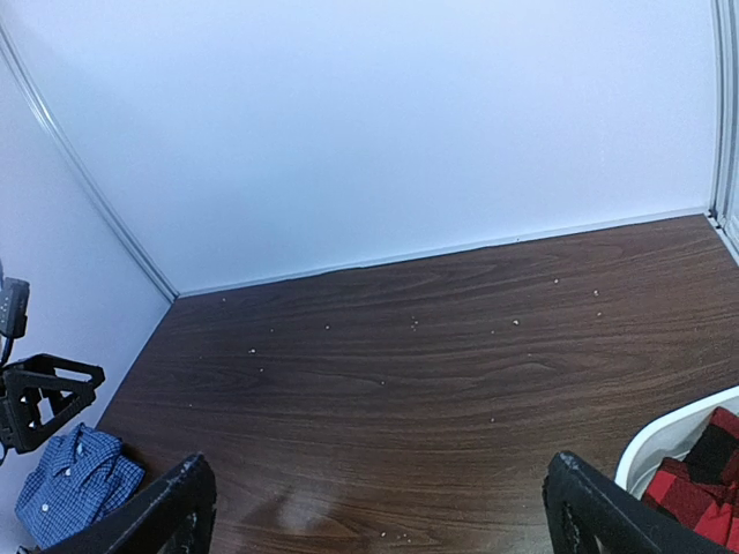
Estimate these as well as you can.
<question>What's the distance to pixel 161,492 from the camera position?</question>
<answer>6.9 centimetres</answer>
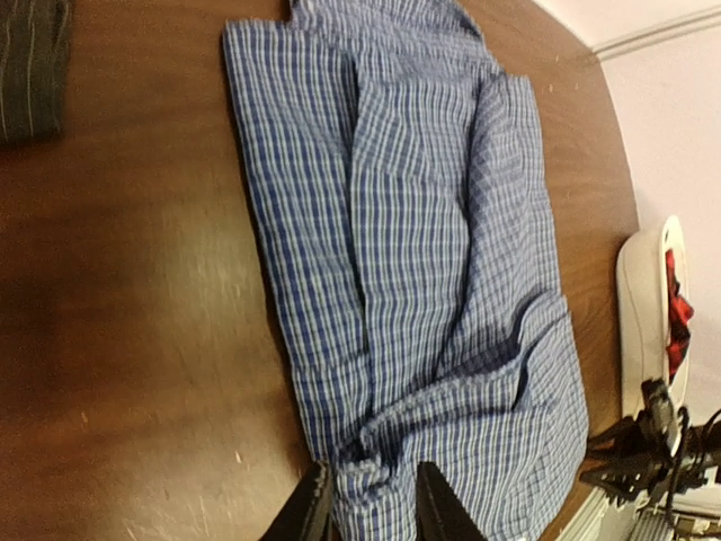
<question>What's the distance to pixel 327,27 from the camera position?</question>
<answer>17.5 centimetres</answer>
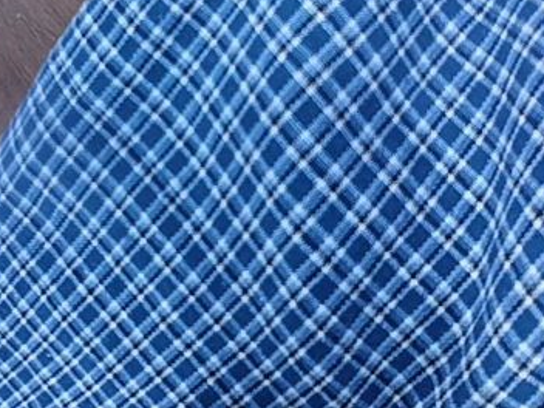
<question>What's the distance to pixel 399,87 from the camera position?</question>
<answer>8.9 centimetres</answer>
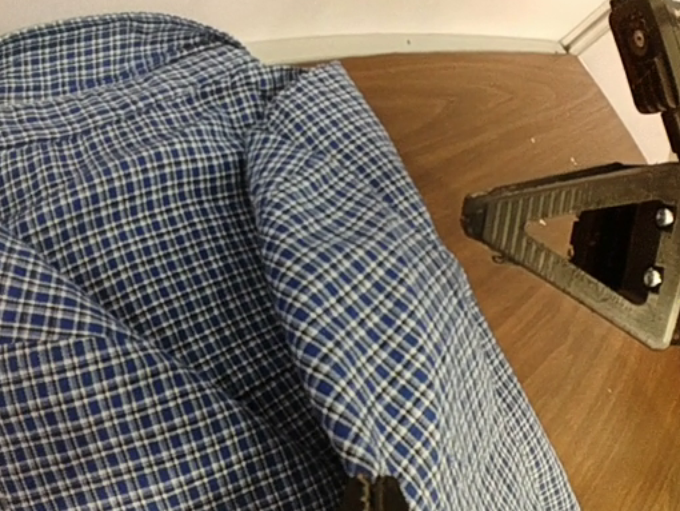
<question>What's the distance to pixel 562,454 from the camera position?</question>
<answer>23.4 centimetres</answer>
